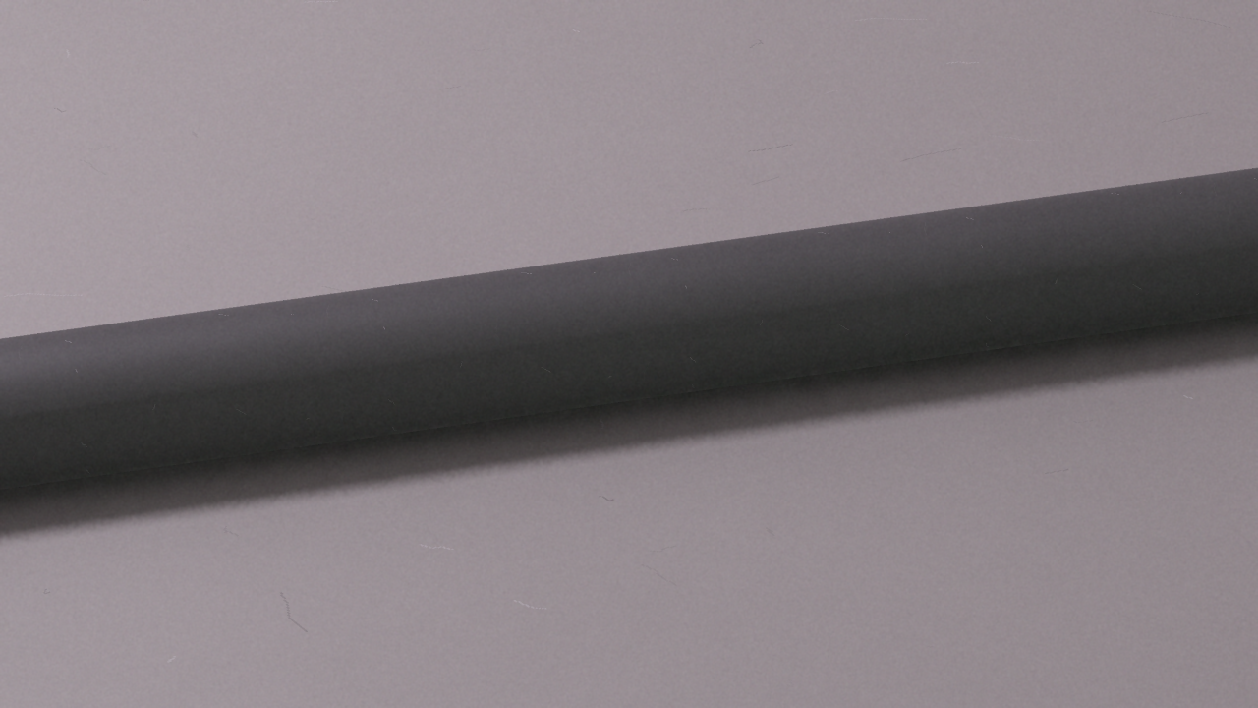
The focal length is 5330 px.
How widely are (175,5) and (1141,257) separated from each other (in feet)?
0.779

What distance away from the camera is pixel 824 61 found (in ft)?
3.330

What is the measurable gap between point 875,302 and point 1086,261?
3.7cm

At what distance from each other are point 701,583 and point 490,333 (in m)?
0.062

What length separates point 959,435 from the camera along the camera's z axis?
34.85 inches

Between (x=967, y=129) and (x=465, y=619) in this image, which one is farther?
(x=967, y=129)

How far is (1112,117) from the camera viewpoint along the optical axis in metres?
0.989

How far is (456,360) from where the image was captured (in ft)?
2.878

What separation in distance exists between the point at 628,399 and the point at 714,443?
0.017m

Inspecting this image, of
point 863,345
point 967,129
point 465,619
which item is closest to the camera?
point 465,619

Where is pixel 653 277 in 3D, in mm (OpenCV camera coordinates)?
(4, -13, 886)

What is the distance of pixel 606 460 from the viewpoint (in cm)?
88.2

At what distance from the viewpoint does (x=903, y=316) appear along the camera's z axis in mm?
891

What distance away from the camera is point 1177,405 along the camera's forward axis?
35.09 inches

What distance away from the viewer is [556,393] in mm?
884

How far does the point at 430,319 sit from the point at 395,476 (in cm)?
2.7

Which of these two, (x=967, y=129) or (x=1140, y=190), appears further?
(x=967, y=129)

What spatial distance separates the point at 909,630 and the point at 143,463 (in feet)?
0.439

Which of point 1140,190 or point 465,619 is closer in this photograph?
point 465,619

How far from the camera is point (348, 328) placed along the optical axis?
876mm

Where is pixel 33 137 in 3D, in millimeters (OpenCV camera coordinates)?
(-111, -41, 999)

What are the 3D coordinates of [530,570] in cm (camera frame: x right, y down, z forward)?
(-1.6, 3.5, 85.1)

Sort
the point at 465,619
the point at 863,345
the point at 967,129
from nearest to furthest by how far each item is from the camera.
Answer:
the point at 465,619, the point at 863,345, the point at 967,129
